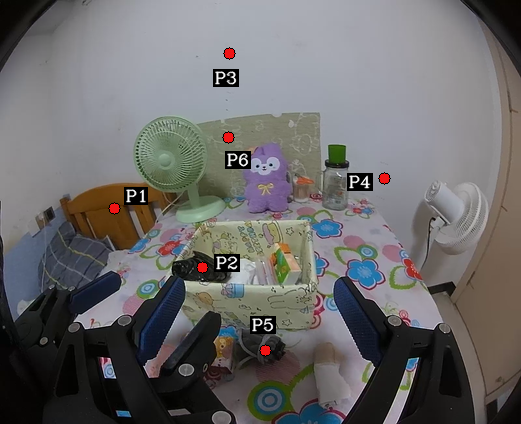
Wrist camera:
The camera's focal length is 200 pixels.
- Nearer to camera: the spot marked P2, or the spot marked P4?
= spot marked P2
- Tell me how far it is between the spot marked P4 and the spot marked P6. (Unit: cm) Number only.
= 58.4
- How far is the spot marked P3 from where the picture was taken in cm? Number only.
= 47.8
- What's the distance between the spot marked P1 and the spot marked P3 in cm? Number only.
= 84.9
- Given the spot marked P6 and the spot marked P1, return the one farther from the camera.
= spot marked P1
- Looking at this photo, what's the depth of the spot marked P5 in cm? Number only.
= 20.6
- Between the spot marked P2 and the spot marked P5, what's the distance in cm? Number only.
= 13.4
